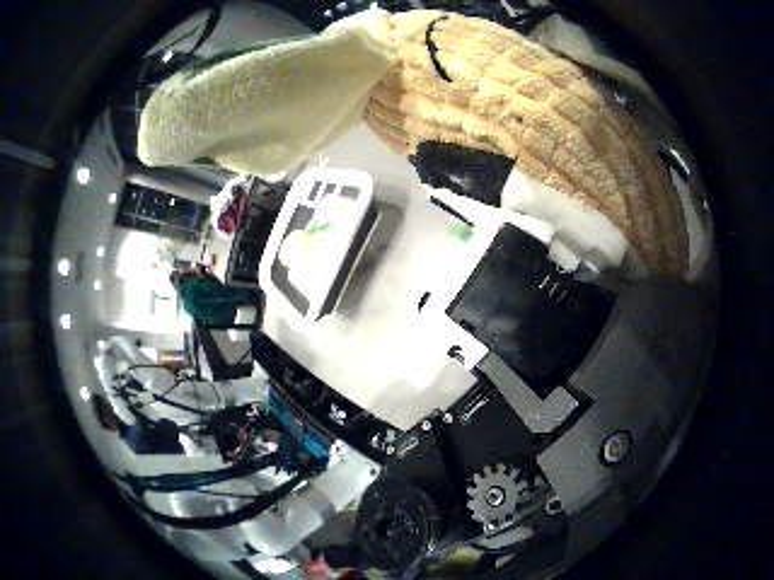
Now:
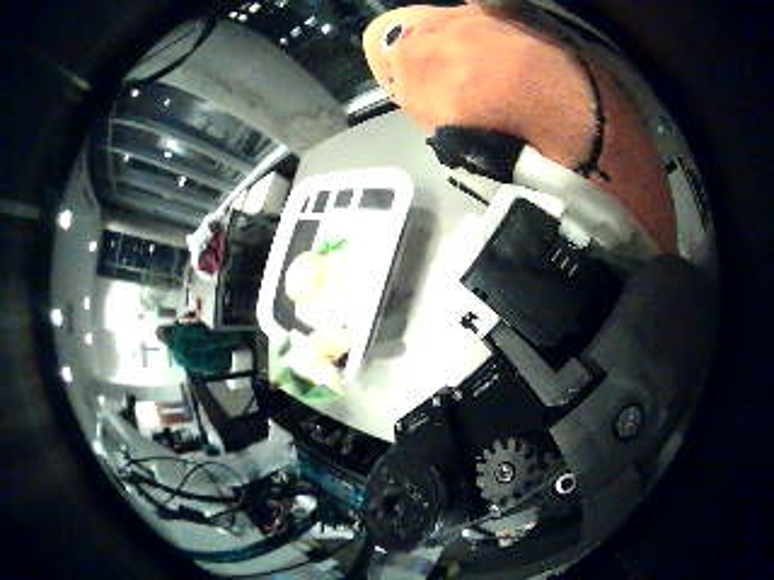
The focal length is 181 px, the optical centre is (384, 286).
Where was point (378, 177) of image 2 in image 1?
[353, 178]
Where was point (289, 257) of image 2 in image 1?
[287, 232]
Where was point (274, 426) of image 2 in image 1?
[257, 366]
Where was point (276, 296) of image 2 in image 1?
[273, 263]
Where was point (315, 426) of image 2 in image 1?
[289, 370]
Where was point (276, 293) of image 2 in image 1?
[274, 261]
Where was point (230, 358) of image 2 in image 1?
[235, 312]
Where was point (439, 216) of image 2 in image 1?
[406, 213]
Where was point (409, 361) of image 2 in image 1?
[361, 326]
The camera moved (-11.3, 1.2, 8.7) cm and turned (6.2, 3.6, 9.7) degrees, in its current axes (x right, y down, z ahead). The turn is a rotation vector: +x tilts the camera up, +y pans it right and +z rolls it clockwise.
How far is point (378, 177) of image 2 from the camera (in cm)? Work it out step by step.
In image 1: (353, 178)
Lens distortion: too large to triangulate
Depth ≈ 28.3 cm
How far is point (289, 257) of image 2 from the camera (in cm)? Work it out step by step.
In image 1: (287, 232)
Lens distortion: too large to triangulate
Depth ≈ 42.8 cm
